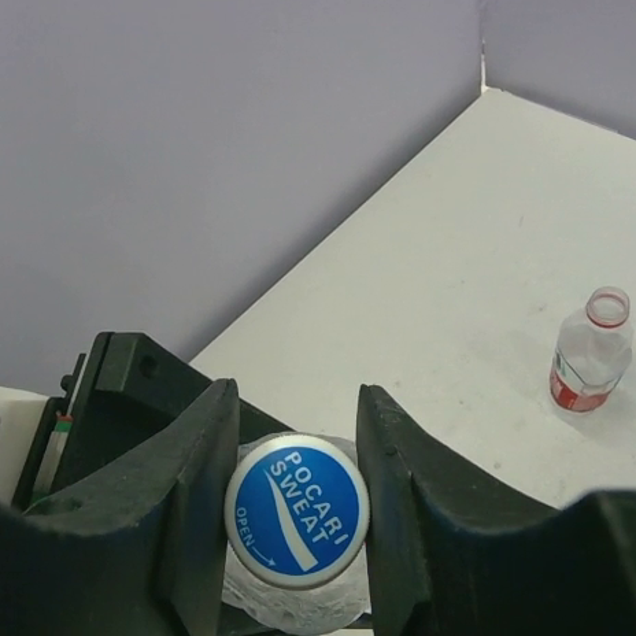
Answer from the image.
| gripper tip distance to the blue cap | 4 cm. |
